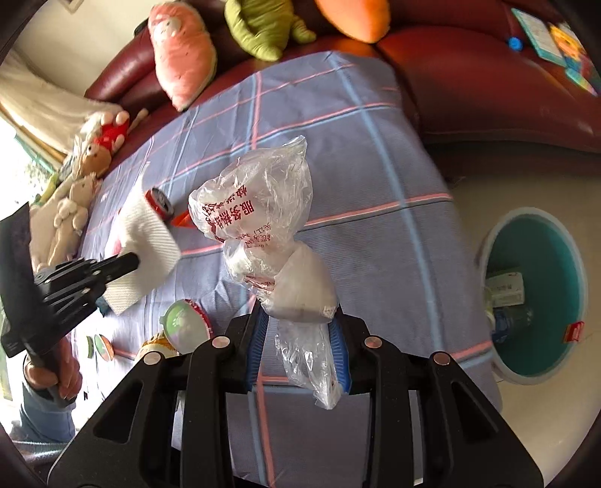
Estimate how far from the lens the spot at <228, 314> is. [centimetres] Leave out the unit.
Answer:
22.6
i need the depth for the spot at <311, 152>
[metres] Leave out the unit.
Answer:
0.268
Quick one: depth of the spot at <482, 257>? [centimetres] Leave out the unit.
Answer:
20.2
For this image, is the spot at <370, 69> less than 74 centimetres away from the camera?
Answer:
yes
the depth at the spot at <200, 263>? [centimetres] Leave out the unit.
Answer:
26.6
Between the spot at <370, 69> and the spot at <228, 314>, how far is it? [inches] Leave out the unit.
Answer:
19.2
